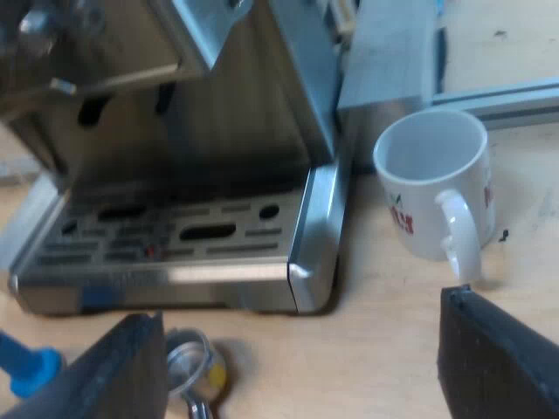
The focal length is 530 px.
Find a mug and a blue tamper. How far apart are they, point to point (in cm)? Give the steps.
Mug: at (433, 183), depth ~ 36.8 cm
Blue tamper: at (26, 367), depth ~ 46.7 cm
Difference in the image plane ~ 36.1 cm
Depth difference = 46.7 - 36.8 = 9.9 cm
Distance = sqrt(difference in the image plane**2 + depth difference**2) = sqrt(36.1**2 + 9.9**2) = 37.4 cm
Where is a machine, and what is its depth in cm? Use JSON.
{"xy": [201, 131], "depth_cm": 48.1}
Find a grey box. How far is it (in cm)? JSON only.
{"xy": [383, 60], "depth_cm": 51.3}
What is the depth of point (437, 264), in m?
0.43
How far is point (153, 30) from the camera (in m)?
0.28
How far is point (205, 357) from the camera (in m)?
0.39
